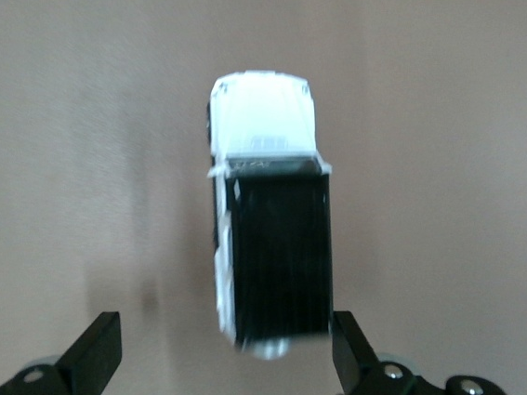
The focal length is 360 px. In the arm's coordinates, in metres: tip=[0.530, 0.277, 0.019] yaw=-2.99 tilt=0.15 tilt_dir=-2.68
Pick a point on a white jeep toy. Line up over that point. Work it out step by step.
White jeep toy: at (270, 224)
Spot straight below the gripper: (227, 317)
Error right in the image ≈ 0.014 m
Error up in the image ≈ 0.047 m
Image right, in the arm's axes = (cos(yaw), sin(yaw)) = (cos(-2.99), sin(-2.99)) = (-0.989, -0.151)
Image up, in the arm's axes = (-sin(yaw), cos(yaw)) = (0.151, -0.989)
Move = error right · image right + error up · image up = 0.014 · (-0.989, -0.151) + 0.047 · (0.151, -0.989) = (-0.007, -0.049) m
Goal = tip + move = (0.530, 0.277) + (-0.007, -0.049) = (0.523, 0.228) m
Length of the move = √((-0.007)² + (-0.049)²) = 0.049 m
Lined up before moving (within 0.02 m)? 0.049 ≥ 0.02, so no
